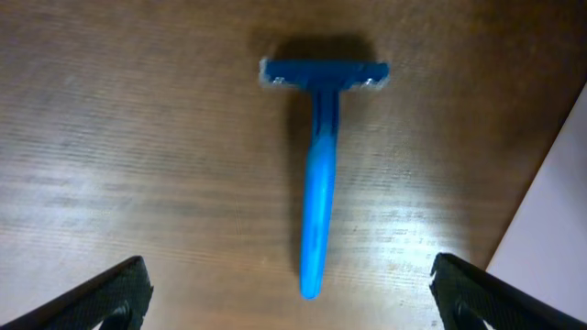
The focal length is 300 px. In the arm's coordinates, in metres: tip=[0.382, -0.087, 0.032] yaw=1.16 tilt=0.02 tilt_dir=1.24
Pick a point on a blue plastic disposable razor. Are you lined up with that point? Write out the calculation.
Blue plastic disposable razor: at (316, 174)
Going straight down, the gripper lands at: (291, 201)
Offset right in the picture ≈ 0.009 m
Offset up in the picture ≈ 0.021 m
Picture right, in the arm's axes = (cos(yaw), sin(yaw)) = (cos(1.16), sin(1.16)) = (0.399, 0.917)
Picture up, in the arm's axes = (-sin(yaw), cos(yaw)) = (-0.917, 0.399)
Move = offset right × picture right + offset up × picture up = 0.009 × (0.399, 0.917) + 0.021 × (-0.917, 0.399) = (-0.016, 0.017) m
Goal = tip + move = (0.382, -0.087) + (-0.016, 0.017) = (0.366, -0.070) m
Length of the move = √((-0.016)² + 0.017²) = 0.023 m
Lined up (within 0.02 m)? 0.023 ≥ 0.02, so no
